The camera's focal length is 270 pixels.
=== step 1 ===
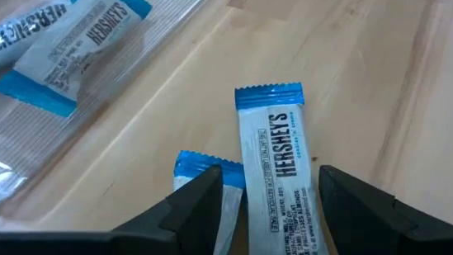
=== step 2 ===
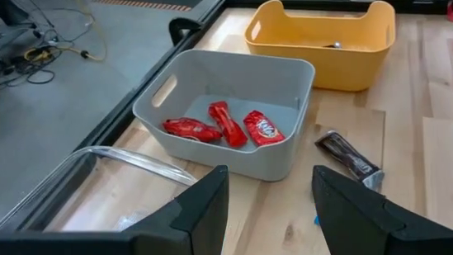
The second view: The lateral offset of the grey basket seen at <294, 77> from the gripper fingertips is 2 inches to the right.
